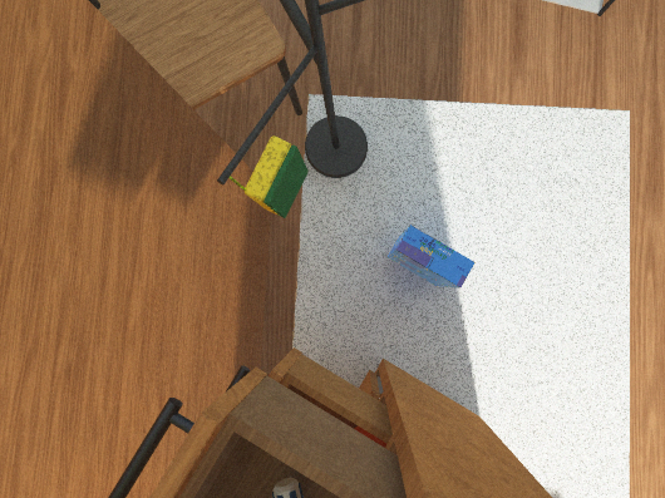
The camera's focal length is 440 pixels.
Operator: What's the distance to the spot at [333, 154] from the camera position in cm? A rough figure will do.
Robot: 73 centimeters
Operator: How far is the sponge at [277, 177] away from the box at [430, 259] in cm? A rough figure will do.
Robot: 23 centimeters
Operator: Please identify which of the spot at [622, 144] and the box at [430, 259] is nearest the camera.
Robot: the box at [430, 259]
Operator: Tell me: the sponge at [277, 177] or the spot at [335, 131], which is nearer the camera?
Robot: the sponge at [277, 177]
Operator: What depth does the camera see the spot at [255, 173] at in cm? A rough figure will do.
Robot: 42 centimeters
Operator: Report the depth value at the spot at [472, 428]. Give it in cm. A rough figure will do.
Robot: 55 centimeters
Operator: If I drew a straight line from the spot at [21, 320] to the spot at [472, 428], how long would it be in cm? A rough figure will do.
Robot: 53 centimeters
